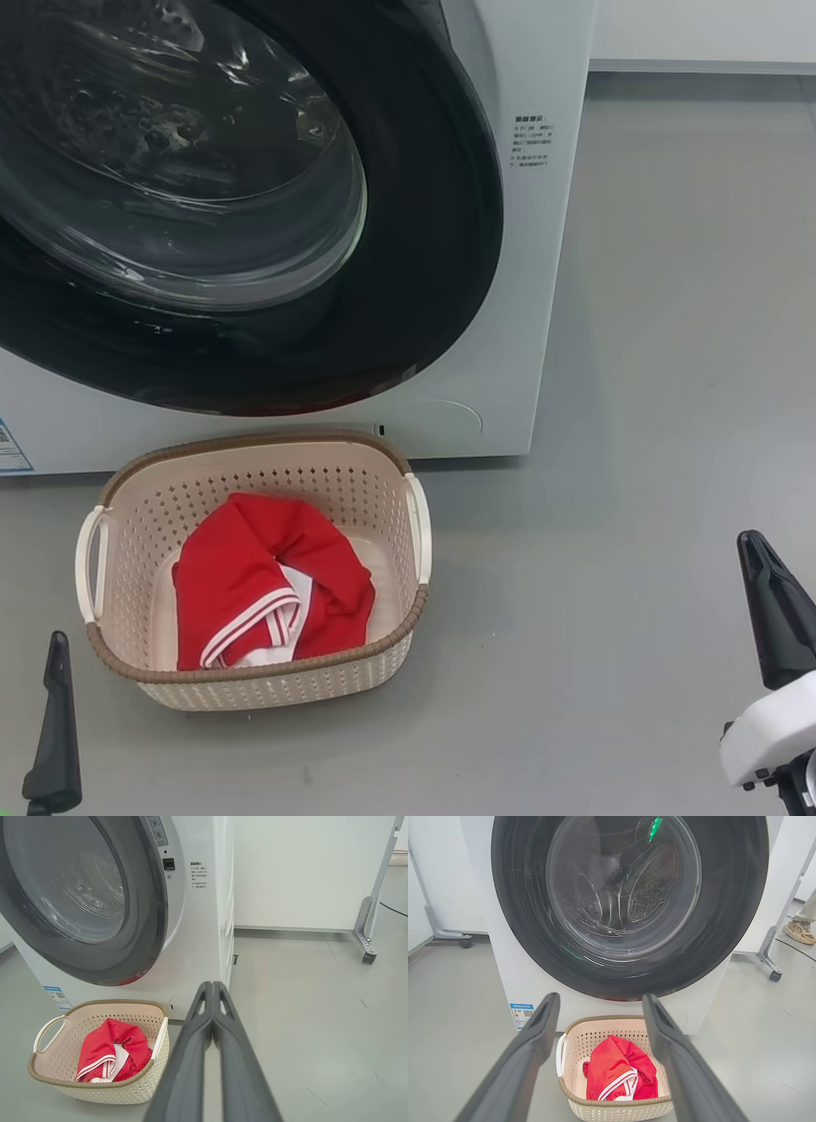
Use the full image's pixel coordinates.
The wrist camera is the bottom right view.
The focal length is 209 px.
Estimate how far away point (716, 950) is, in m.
0.382
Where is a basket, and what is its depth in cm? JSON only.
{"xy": [609, 1110], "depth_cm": 35.4}
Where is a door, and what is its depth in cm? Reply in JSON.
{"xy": [728, 901], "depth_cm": 34.3}
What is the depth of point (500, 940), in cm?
47.7
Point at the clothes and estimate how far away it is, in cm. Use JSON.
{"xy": [618, 1071], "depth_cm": 44.5}
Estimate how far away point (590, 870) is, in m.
0.432
